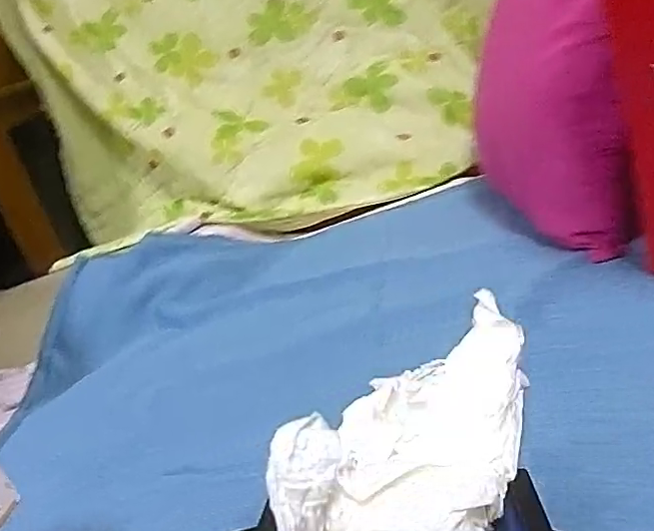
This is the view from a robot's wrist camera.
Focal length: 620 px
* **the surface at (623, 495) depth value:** 29.4 cm
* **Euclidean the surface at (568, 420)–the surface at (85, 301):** 71.8 cm
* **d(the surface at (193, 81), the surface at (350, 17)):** 32.1 cm
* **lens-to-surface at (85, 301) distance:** 86.2 cm
